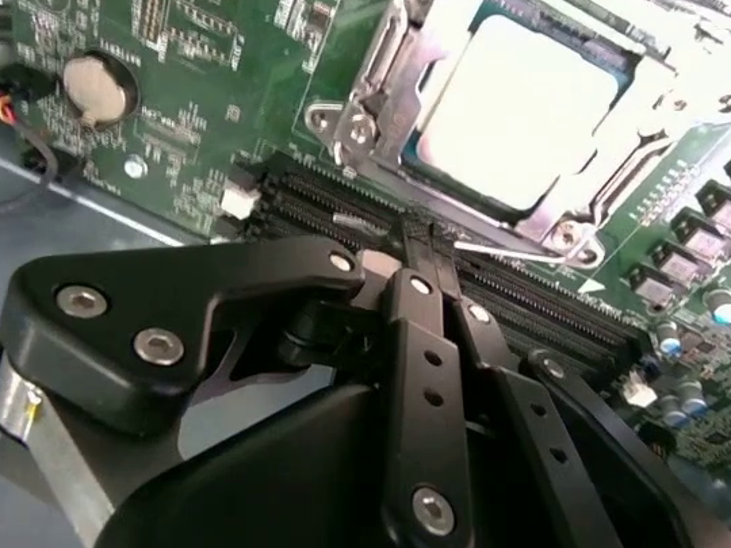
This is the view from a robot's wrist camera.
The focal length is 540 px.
<question>I need to know which is nearer the camera, the surface at [153, 223] or the pale silver square cpu located at [519, 99].</question>
<answer>The pale silver square cpu located at [519, 99].</answer>
<question>Work out how far the shiny cpu cover located at [375, 80] is from the camera's viewpoint. (Unit: cm)</question>
<answer>Approximately 14.5 cm.</answer>
<question>At what distance from the camera does the surface at [366, 307] appear? (Unit: cm)</question>
<answer>Approximately 11.3 cm.</answer>
<question>Tell me the distance between the camera and the surface at [133, 167]. (Unit: cm)</question>
<answer>Approximately 18.3 cm.</answer>
<question>Range to the surface at [241, 202]? (Unit: cm)</question>
<answer>Approximately 16.4 cm.</answer>
<question>If you measured from the camera, would the surface at [256, 272] or the surface at [134, 398] be closer?</question>
<answer>The surface at [134, 398].</answer>
<question>Measure the straight-line distance from the pale silver square cpu located at [519, 99] to the shiny cpu cover located at [375, 80]. (Unit: cm)</question>
<answer>Approximately 3.8 cm.</answer>
<question>How far away does the surface at [554, 455] sit from the point where this was shot? (Unit: cm)</question>
<answer>Approximately 8.3 cm.</answer>
